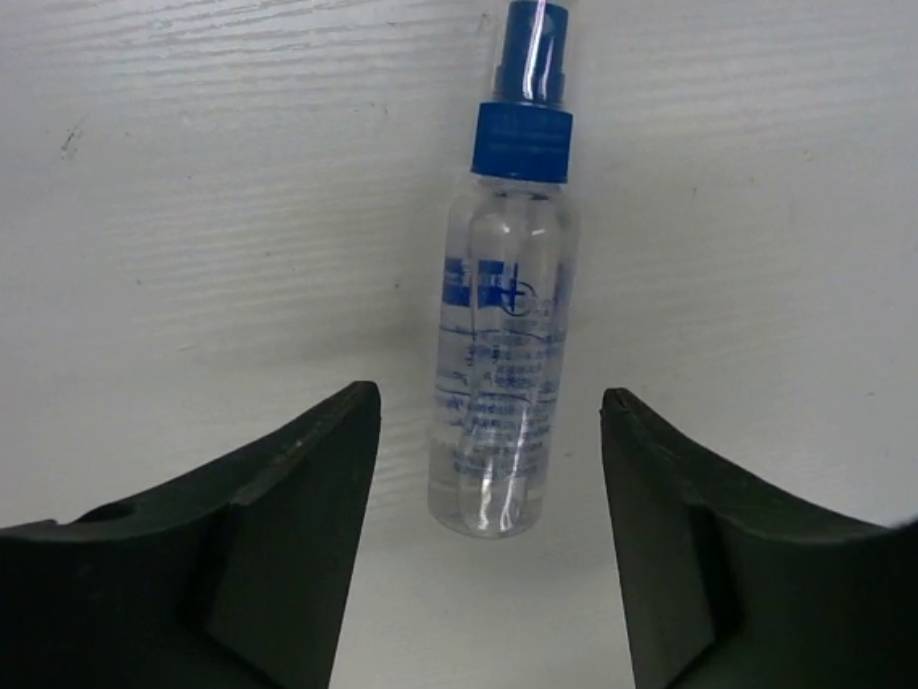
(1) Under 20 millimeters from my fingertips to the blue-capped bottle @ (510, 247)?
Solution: No
